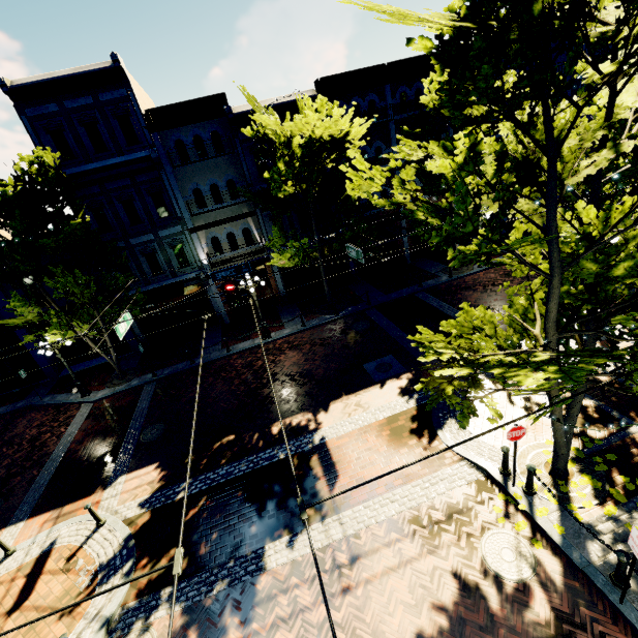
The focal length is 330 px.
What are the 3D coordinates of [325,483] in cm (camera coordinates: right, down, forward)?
(17, 473, 953)

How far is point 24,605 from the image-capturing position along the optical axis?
8250 mm

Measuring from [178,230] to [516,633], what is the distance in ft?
67.7

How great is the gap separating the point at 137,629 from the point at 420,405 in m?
9.39

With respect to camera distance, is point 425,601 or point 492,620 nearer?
point 492,620

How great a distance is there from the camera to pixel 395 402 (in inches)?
464

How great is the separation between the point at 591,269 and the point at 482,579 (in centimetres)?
634

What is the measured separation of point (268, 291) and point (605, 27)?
1890 centimetres

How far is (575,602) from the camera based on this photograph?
20.2ft

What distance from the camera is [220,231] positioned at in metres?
19.9

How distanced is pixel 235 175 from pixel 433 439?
1706 cm

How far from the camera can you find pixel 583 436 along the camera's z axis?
885 cm

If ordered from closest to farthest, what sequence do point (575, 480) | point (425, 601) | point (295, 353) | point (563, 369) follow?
point (563, 369)
point (425, 601)
point (575, 480)
point (295, 353)

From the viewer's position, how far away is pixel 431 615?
6.43 meters

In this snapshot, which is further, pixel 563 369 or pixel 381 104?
pixel 381 104

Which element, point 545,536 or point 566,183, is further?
point 545,536

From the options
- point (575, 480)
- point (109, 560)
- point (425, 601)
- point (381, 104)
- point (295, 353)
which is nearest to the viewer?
point (425, 601)

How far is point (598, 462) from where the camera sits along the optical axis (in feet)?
26.9

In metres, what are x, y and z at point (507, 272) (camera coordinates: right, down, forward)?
(10.81, -2.68, 19.10)

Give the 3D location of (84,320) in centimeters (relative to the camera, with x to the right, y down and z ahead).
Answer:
(-1230, 5, 1723)

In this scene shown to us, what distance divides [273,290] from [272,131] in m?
9.82

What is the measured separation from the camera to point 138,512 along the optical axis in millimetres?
10099

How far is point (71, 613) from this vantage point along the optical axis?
25.9ft
